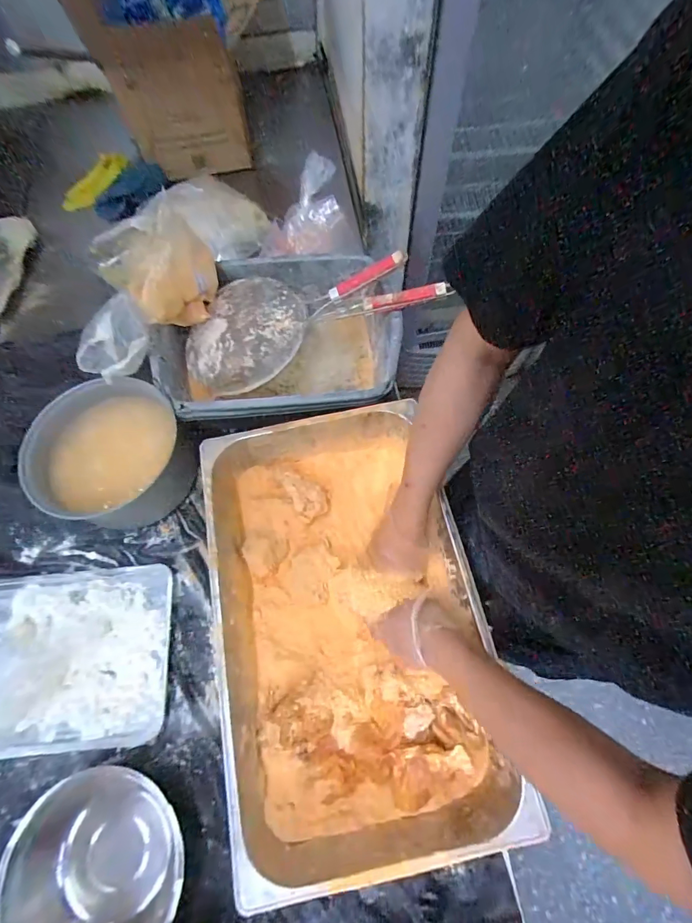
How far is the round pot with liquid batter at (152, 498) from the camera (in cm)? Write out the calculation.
Edge pixels: (18, 453), (198, 454)
True span ~ 29.3 cm
Span in pixels = sqrt((198 - 18)**2 + (454 - 453)**2) = 180 px
Focal length ~ 410 px
Depth = focal length * true span / span in pixels = 410 * 29.3 / 180 = 66.7 cm
